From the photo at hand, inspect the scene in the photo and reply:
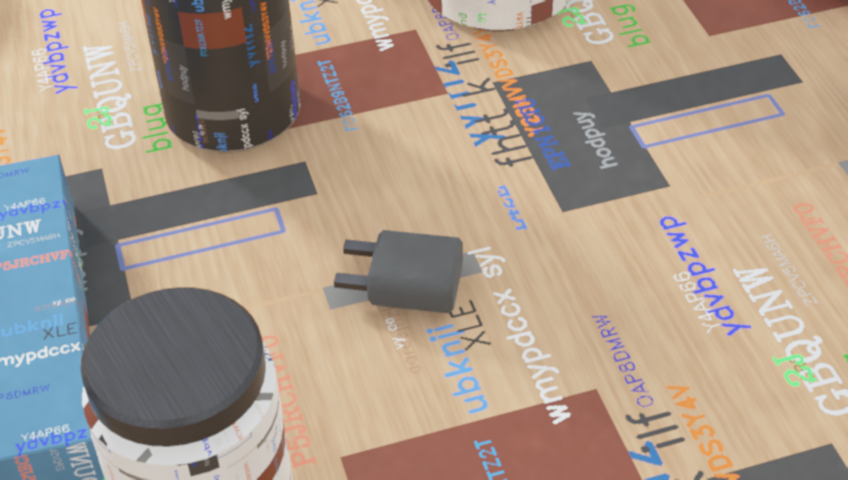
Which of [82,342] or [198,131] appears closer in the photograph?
[82,342]

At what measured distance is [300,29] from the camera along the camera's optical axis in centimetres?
81.7

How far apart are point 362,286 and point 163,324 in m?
0.156

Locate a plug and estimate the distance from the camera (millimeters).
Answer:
[407,270], 654 millimeters

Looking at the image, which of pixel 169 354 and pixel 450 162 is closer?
pixel 169 354

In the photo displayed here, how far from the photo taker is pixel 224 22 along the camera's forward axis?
680mm

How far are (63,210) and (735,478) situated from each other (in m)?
0.332

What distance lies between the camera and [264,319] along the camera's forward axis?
0.664 metres

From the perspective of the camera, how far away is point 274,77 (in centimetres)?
72.0

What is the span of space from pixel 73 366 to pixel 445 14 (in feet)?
1.064

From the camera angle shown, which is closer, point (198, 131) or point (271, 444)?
point (271, 444)

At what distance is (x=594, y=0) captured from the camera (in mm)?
830

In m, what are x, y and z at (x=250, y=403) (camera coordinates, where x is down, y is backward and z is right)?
(0.059, -0.508, -0.063)

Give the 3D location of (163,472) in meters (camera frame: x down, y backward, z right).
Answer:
(0.083, -0.504, -0.094)

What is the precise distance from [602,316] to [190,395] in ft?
0.768

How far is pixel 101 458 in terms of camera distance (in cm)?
52.3

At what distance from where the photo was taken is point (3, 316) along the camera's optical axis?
62.0 cm

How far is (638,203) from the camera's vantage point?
712 millimetres
